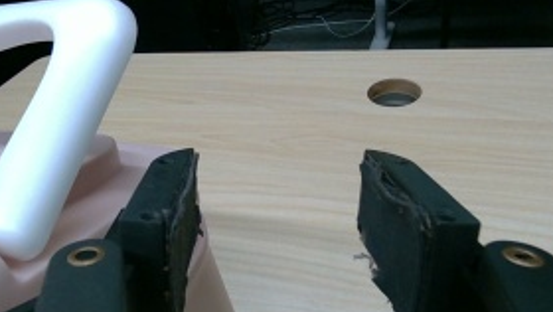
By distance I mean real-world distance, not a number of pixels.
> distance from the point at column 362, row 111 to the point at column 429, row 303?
roughly 34.2 centimetres
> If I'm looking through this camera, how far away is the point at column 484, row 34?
Approximately 164.0 centimetres.
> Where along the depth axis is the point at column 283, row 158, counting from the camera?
The camera is 37.4 centimetres from the point at column 283, row 158.
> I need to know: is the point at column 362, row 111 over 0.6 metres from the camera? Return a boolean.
false
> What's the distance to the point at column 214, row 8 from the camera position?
182.1 centimetres from the camera.
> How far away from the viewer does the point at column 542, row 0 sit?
It's about 105.8 centimetres away.
